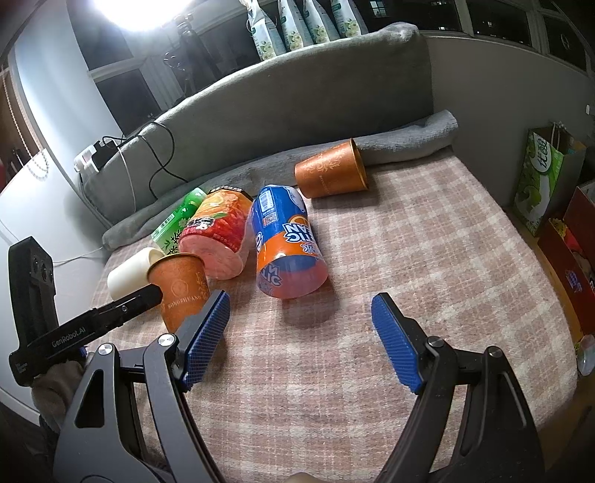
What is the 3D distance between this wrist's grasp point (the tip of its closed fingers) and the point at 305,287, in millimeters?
86

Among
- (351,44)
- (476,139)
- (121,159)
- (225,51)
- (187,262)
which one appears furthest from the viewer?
(225,51)

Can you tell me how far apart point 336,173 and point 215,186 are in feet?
0.709

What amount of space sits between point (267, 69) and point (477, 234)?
1.149ft

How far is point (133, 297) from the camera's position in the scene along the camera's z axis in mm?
141

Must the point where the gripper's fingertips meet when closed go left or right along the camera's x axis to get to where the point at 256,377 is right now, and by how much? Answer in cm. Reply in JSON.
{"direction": "left", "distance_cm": 3.9}

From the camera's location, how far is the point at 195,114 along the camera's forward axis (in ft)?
1.050

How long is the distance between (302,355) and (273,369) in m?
0.029

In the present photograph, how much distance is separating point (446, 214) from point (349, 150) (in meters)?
0.138

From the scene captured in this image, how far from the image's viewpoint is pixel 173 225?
1.040ft

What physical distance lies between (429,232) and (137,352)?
26.0 centimetres

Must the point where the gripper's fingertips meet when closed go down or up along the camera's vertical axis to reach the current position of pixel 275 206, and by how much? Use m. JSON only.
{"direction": "up", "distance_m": 0.066}

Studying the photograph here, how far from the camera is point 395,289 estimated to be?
192mm

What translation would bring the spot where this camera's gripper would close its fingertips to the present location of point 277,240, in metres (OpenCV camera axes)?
(-0.019, -0.031, 0.068)

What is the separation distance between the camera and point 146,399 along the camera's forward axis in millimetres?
176

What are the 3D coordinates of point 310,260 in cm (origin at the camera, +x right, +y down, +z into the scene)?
(1.0, 2.2, 19.0)

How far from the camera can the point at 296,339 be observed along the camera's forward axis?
0.629 feet

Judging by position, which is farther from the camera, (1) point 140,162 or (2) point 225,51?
(2) point 225,51

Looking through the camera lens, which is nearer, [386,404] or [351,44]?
[386,404]

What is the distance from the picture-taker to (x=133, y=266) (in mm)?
259

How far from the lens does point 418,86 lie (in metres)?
0.273

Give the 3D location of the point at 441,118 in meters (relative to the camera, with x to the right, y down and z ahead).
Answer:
(0.216, -0.175, 0.264)

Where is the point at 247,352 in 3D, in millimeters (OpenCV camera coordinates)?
(-50, 114, 197)

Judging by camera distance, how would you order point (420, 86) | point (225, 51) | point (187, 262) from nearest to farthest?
point (187, 262) → point (420, 86) → point (225, 51)

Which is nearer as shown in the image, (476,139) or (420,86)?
(420,86)

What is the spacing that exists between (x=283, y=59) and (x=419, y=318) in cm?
36.5

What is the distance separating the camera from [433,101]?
288mm
